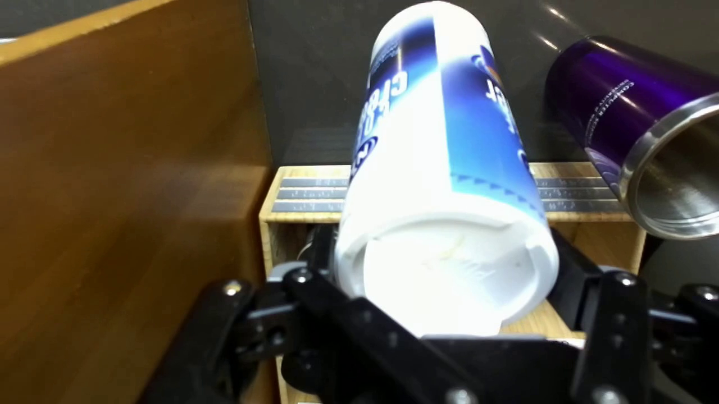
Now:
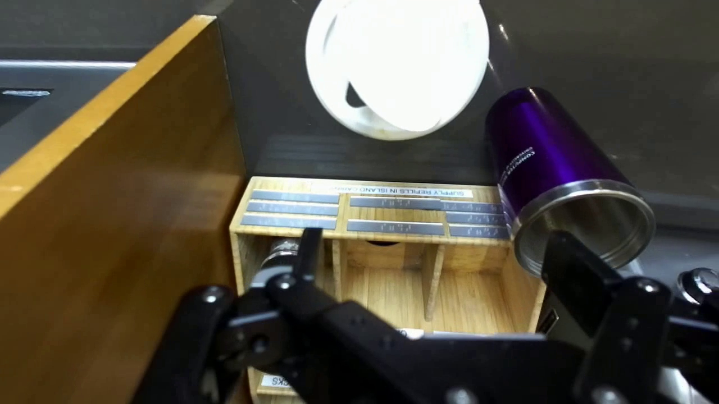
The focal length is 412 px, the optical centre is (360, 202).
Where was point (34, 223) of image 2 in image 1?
[23, 107]
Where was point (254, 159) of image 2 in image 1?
[281, 149]
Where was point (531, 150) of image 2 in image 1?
[628, 82]
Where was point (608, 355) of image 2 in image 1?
on the gripper
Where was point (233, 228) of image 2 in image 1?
[264, 216]
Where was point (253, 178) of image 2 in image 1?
[281, 168]
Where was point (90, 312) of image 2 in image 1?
[98, 264]
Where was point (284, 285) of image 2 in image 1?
on the gripper
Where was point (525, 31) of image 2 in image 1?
out of view
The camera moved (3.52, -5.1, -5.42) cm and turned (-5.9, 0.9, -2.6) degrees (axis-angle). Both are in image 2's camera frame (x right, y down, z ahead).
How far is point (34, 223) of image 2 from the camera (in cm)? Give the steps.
Match in image 1: (23, 107)
Lens distortion: small
With the camera's turn undone = (23, 107) rotated by (5.9, -0.9, 2.6) degrees = (7, 43)
Parallax in y = 43 − 223 = -180 px
Pixels from centre = 43 − 202 = -159 px
Depth = (focal length × move down − pixels from centre × move ahead) ÷ parallax = (412 × (-5.1) − (-159) × (-5.42)) ÷ (-180) = (-2101.2 − 861.78) ÷ (-180) = -2962.98 ÷ (-180) = 16.5 cm
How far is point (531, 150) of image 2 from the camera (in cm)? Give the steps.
Match in image 1: (628, 82)
Lens distortion: small
With the camera's turn undone = (628, 82) rotated by (5.9, -0.9, 2.6) degrees = (634, 49)
Parallax in x = 634 − 531 = 103 px
Pixels from centre = 634 − 360 = 274 px
Depth = (focal length × move right − pixels from centre × move ahead) ÷ parallax = (412 × 3.52 − 274 × (-5.42)) ÷ 103 = (1450.24 − (-1485.08)) ÷ 103 = 2935.32 ÷ 103 = 28.5 cm
